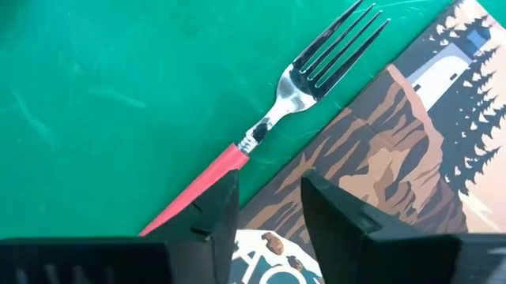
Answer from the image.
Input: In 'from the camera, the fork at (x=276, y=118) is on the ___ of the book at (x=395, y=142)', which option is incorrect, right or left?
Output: right
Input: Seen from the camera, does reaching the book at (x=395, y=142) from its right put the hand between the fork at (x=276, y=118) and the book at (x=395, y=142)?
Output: no
